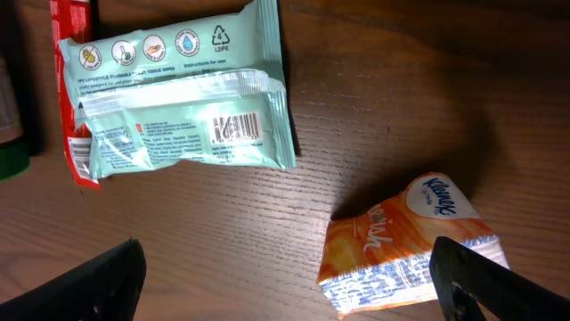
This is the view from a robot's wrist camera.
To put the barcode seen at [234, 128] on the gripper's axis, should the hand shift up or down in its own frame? Up.
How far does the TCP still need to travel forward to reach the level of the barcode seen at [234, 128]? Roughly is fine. 7 cm.
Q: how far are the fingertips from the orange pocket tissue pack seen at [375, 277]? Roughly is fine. 5 cm.
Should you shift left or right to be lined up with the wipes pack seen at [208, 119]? Left.
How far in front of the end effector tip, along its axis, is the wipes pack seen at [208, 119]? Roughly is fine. 8 cm.
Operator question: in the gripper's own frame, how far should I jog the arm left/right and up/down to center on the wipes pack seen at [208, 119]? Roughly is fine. Left: 4 cm; up: 3 cm.
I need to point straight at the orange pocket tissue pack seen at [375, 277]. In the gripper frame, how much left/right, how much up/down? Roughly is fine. Right: 4 cm; down: 2 cm.
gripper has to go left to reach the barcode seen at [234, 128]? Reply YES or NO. YES.
